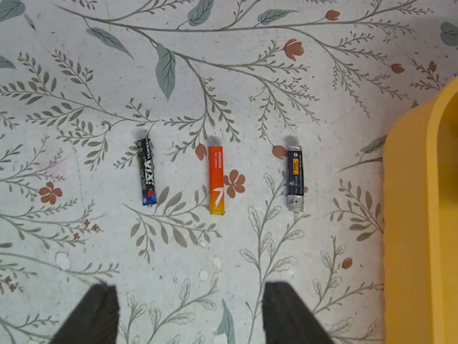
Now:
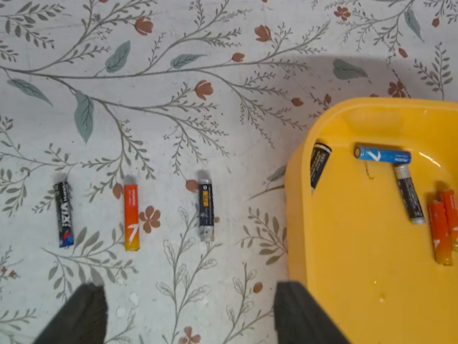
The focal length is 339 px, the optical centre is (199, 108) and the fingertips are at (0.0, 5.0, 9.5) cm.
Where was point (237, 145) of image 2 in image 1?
[329, 112]
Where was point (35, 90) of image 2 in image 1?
[115, 41]
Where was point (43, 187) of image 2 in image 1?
[124, 142]
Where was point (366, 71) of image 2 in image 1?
out of view
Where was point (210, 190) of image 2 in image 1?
[300, 158]
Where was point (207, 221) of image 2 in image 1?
[297, 190]
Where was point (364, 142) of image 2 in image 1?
out of view
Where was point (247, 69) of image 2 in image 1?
[342, 29]
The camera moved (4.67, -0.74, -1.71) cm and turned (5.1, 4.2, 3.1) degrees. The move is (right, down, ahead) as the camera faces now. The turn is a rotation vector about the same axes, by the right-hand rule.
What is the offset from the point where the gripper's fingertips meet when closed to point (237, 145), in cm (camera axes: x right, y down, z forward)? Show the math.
In image 1: (329, 112)
Lens distortion: small
With the camera's turn undone = (329, 112) rotated by (-5.1, -4.2, -3.1) degrees = (303, 136)
Shift in x = 303 - 237 = 66 px
Pixels from centre = 303 - 199 = 104 px
Depth = (focal length × move right - pixels from centre × move ahead) / shift = (339 × 4.67 - 104 × (-1.71)) / 66 = (1583.13 - (-177.84)) / 66 = 1760.97 / 66 = 26.7 cm
Right of the camera ≈ 3.0 cm
Down from the camera ≈ 2.7 cm
Offset = (right, down, depth) - fingertips = (3.0, 2.7, 26.7) - (0.0, 5.0, 9.5) = (3.0, -2.3, 17.2) cm
Would the fingertips close on that exact spot? no
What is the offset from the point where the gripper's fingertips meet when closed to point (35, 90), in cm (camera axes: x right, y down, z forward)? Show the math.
In image 1: (115, 41)
Lens distortion: small
With the camera's turn undone = (115, 41) rotated by (-5.1, -4.2, -3.1) degrees = (87, 76)
Shift in x = 87 - 35 = 52 px
Pixels from centre = 87 - 199 = -112 px
Depth = (focal length × move right - pixels from centre × move ahead) / shift = (339 × 4.67 - (-112) × (-1.71)) / 52 = (1583.13 - 191.52) / 52 = 1391.61 / 52 = 26.8 cm
Right of the camera = (x - centre x) × depth / focal length = (35 - 199) × 26.8 / 339 = -13.0 cm
Down from the camera = (y - centre y) × depth / focal length = (90 - 108) × 26.8 / 339 = -1.4 cm
Offset = (right, down, depth) - fingertips = (-13.0, -1.4, 26.8) - (0.0, 5.0, 9.5) = (-13.0, -6.4, 17.3) cm
Would the fingertips close on that exact spot? no
